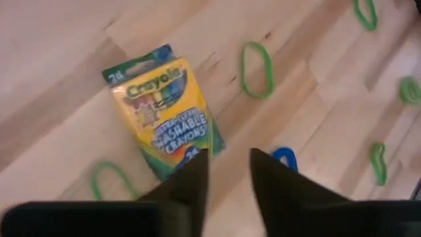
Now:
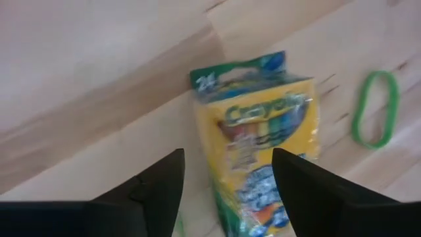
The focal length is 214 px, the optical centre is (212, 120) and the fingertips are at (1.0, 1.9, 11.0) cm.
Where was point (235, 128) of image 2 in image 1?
[136, 100]
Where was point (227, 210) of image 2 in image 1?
[151, 158]
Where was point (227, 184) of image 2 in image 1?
[143, 138]
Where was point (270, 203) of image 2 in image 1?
[180, 145]
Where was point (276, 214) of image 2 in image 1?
[188, 153]
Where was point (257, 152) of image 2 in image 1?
[158, 112]
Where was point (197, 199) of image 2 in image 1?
[130, 155]
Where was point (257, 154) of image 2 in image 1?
[158, 114]
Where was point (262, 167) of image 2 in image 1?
[164, 122]
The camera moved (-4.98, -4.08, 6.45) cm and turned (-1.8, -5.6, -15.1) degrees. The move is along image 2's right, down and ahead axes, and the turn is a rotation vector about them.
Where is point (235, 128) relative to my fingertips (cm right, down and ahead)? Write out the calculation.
Same point in image 1: (136, 100)
Lens distortion: small
Without the rotation = (136, 100) rotated by (1.8, 5.6, 15.1) degrees = (167, 78)
Shift in x = 167 - 235 = -68 px
Pixels from centre = 167 - 212 = -45 px
Depth = (focal length * move right - pixels from centre * move ahead) / shift = (214 * (-4.98) - (-45) * 6.45) / (-68) = (-1065.72 - (-290.25)) / (-68) = -775.47 / (-68) = 11.4 cm
Right of the camera = (x - centre x) * depth / focal length = (235 - 212) * 11.4 / 214 = 1.2 cm
Down from the camera = (y - centre y) * depth / focal length = (128 - 120) * 11.4 / 214 = 0.4 cm
From the fingertips = (right, down, depth) - fingertips = (1.2, 0.4, 11.4) - (1.0, 1.9, 11.0) = (0.2, -1.5, 0.4) cm
Is that point where the fingertips would close? maybe
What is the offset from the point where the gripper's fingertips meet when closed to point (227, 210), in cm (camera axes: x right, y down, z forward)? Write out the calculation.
Same point in image 1: (151, 158)
Lens distortion: small
Without the rotation = (151, 158) rotated by (1.8, 5.6, 15.1) degrees = (166, 136)
Shift in y = 136 - 210 = -74 px
Pixels from centre = 136 - 120 = 16 px
Depth = (focal length * move down - pixels from centre * move ahead) / shift = (214 * (-4.08) - 16 * 6.45) / (-74) = (-873.12 - 103.2) / (-74) = -976.32 / (-74) = 13.2 cm
Right of the camera = (x - centre x) * depth / focal length = (227 - 212) * 13.2 / 214 = 0.9 cm
Down from the camera = (y - centre y) * depth / focal length = (210 - 120) * 13.2 / 214 = 5.6 cm
From the fingertips = (right, down, depth) - fingertips = (0.9, 5.6, 13.2) - (1.0, 1.9, 11.0) = (-0.1, 3.7, 2.2) cm
Is that point where the fingertips would close? no
